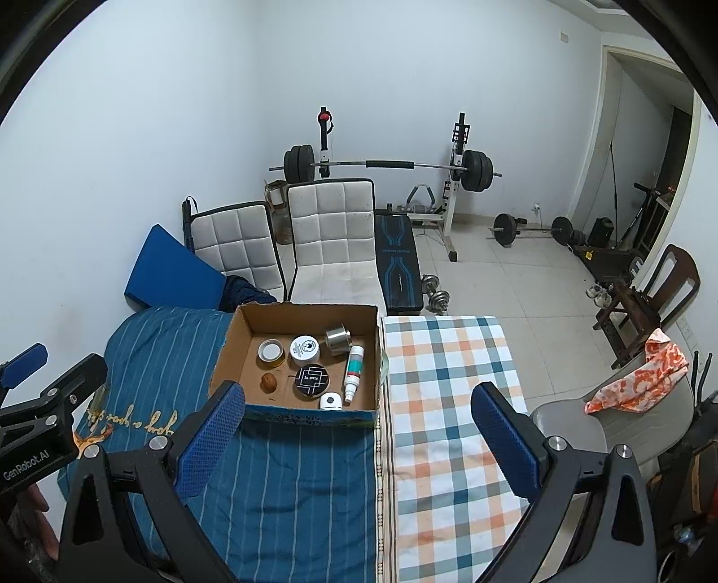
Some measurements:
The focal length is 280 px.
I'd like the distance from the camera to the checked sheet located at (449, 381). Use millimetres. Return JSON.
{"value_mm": 595}
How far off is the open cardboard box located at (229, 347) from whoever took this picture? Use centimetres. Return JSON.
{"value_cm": 56.9}
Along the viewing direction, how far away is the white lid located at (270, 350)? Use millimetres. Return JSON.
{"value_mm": 633}
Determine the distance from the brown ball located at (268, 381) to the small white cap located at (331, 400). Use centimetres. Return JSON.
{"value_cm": 14.7}
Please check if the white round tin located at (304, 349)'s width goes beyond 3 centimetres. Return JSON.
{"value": true}
